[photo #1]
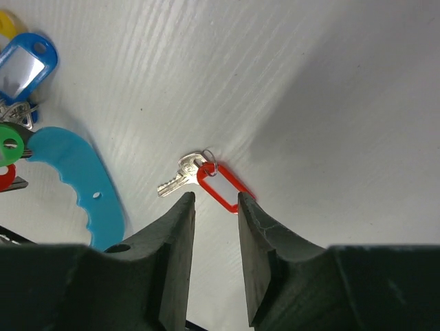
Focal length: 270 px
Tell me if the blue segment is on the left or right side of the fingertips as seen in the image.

Left

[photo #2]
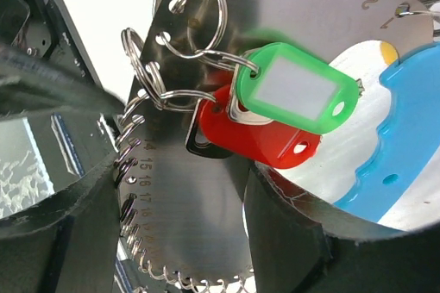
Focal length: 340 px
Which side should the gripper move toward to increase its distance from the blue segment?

Left

